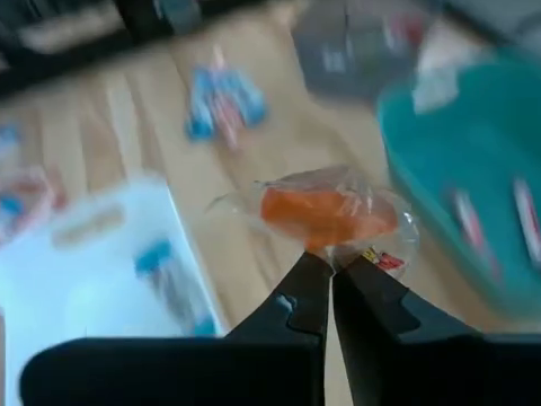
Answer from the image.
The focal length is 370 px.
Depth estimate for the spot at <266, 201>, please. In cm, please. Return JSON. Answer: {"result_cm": 10}
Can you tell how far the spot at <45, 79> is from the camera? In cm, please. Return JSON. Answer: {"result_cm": 53}
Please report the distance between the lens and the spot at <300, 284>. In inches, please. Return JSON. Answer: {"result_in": 3}
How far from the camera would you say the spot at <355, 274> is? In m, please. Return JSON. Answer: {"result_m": 0.08}
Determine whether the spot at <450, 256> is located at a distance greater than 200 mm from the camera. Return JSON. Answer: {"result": true}
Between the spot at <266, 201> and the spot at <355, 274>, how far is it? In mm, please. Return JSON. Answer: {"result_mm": 30}
